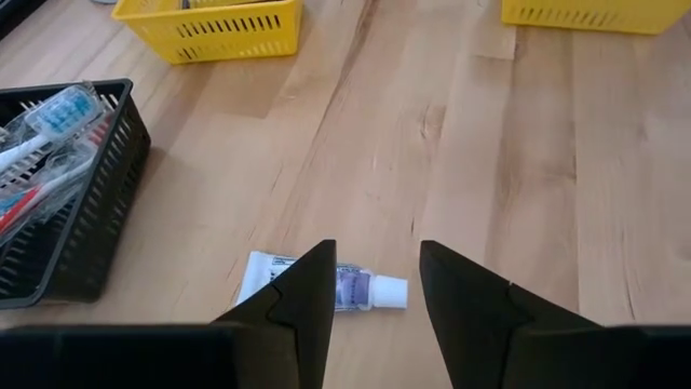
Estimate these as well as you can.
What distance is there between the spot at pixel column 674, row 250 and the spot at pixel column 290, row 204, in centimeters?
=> Roughly 23.3 cm
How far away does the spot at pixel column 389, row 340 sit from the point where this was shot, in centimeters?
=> Roughly 19.1 cm
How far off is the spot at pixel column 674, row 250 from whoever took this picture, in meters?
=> Roughly 0.200 m
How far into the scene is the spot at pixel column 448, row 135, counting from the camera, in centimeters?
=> Roughly 25.6 cm
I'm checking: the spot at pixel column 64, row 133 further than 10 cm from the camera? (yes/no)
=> Yes
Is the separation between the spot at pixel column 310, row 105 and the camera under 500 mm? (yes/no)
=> Yes
